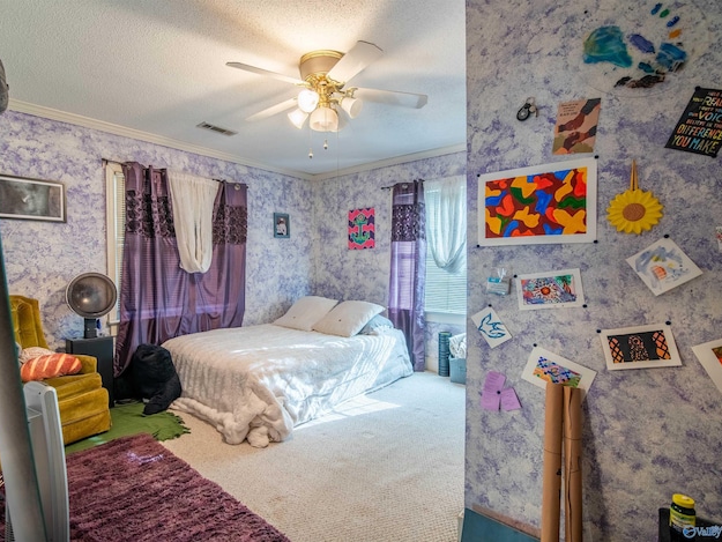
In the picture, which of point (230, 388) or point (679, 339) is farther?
point (230, 388)

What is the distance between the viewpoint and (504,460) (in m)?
1.31

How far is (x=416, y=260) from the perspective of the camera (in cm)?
418

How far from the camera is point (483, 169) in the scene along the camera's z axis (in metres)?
1.35

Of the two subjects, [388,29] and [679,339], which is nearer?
[679,339]

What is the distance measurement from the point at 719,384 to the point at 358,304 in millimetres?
3372

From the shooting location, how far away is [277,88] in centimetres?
259

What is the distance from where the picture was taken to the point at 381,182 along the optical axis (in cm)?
453

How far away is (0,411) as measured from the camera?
1.30ft

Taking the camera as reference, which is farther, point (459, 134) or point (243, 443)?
point (459, 134)

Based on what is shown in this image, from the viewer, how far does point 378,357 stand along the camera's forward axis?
3775 millimetres

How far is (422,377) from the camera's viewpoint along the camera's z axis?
407 centimetres

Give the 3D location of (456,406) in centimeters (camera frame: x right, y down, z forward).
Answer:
(82, 115, 323)

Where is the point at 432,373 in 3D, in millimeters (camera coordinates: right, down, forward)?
(791, 1135, 4181)

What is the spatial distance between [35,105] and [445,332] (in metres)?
4.09

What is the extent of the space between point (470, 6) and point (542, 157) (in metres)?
0.65

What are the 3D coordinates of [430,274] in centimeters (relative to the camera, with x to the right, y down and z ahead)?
(78, 4, 426)

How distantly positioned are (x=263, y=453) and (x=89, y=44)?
2.58 meters

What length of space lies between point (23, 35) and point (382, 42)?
73.8 inches

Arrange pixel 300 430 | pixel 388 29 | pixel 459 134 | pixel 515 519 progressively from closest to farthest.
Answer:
pixel 515 519 → pixel 388 29 → pixel 300 430 → pixel 459 134

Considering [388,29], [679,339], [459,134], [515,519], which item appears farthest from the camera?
[459,134]

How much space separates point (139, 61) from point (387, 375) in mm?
3221

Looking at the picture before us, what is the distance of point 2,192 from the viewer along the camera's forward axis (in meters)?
2.78
